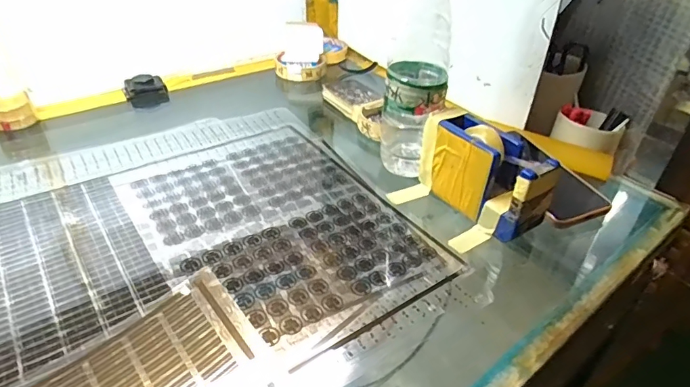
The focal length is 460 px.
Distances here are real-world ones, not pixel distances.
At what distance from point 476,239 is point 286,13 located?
0.604 m

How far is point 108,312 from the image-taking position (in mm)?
351

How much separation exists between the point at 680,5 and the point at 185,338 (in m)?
0.634

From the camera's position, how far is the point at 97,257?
39.9 cm

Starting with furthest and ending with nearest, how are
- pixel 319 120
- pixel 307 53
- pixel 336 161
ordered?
pixel 319 120 → pixel 307 53 → pixel 336 161

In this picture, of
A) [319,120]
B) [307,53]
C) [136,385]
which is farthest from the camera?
[319,120]

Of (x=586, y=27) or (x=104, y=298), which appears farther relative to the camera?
(x=586, y=27)

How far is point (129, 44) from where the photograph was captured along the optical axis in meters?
0.847

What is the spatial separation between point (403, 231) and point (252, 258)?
5.66 inches

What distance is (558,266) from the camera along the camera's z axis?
0.663 meters

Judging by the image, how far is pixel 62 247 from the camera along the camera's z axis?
16.09 inches

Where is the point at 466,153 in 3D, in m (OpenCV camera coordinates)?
(0.118, -0.039, 0.436)

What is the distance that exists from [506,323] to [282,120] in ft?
1.490

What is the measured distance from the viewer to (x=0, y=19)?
0.737 meters

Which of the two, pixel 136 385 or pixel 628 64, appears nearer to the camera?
pixel 136 385

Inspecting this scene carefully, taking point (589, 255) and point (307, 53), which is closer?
point (589, 255)

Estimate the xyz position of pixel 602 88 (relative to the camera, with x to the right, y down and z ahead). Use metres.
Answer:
(0.371, -0.150, 0.645)

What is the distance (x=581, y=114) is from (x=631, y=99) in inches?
3.08

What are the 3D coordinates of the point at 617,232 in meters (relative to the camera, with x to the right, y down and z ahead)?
(0.358, 0.051, 0.579)

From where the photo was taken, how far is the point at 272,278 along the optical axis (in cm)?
38.3

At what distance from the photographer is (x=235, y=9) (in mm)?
847

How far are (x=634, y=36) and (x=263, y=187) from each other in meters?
0.511

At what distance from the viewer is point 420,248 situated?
41.9cm
